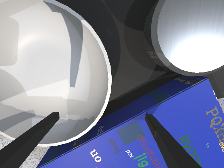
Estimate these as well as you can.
Question: What side-to-side motion aligns the claw with the bowl at column 50, row 70? Answer in cm.
Answer: Left 6.0 cm

Question: Tell me the distance from the viewpoint to the bowl at column 50, row 70. Answer in cm.
Answer: Around 15.1 cm

